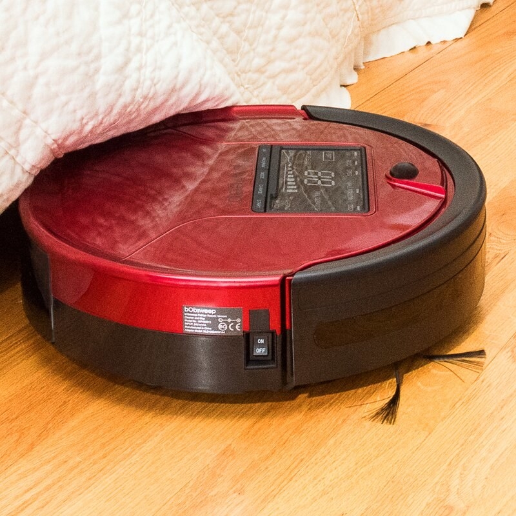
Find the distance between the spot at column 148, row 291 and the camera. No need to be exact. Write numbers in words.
eighty-six centimetres

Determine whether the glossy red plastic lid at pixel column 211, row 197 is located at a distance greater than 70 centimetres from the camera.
yes

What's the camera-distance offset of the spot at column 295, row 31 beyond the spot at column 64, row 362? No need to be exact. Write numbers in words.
twenty-seven centimetres

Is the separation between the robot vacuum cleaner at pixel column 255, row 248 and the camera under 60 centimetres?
no

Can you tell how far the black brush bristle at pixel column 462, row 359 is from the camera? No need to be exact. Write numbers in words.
ninety-four centimetres

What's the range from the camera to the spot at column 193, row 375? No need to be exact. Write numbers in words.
eighty-eight centimetres

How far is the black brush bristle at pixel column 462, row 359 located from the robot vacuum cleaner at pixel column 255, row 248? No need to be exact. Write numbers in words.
eighteen centimetres

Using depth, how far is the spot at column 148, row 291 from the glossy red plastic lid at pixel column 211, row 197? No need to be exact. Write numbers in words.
eleven centimetres

